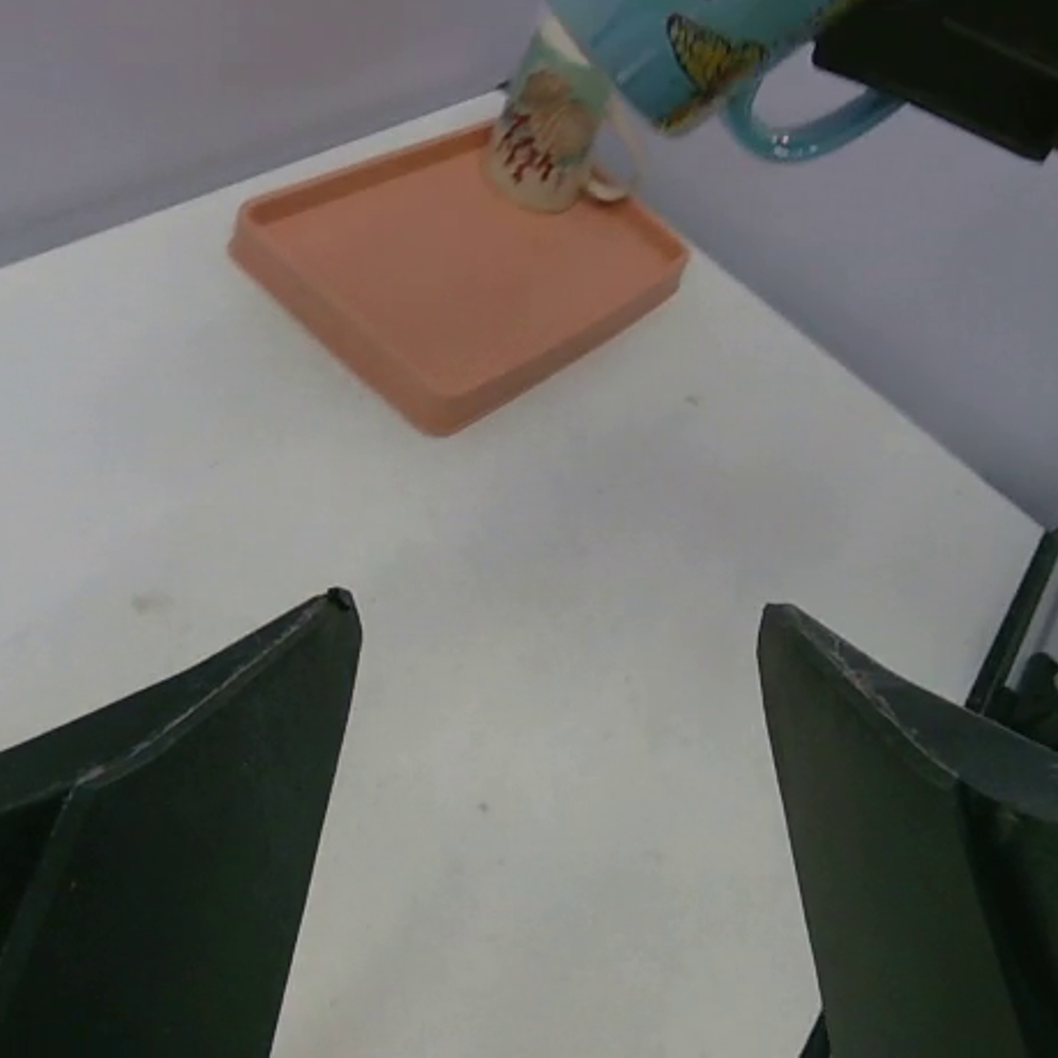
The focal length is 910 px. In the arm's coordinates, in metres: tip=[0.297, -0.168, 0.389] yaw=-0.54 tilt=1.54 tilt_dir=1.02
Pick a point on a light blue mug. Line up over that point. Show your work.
Light blue mug: pixel (688, 31)
Where the gripper would land: (302, 998)
Error right in the image ≈ 0.018 m
Error up in the image ≈ 0.155 m
Image right, in the arm's axes = (cos(yaw), sin(yaw)) = (cos(-0.54), sin(-0.54)) = (0.858, -0.514)
Image up, in the arm's axes = (-sin(yaw), cos(yaw)) = (0.514, 0.858)
Move = error right × image right + error up × image up = 0.018 × (0.858, -0.514) + 0.155 × (0.514, 0.858) = (0.095, 0.124) m
Target = tip + move = (0.297, -0.168) + (0.095, 0.124) = (0.392, -0.044) m
Distance to move = √(0.095² + 0.124²) = 0.156 m
Lined up already (within 0.02 m)? 0.156 ≥ 0.02, so no
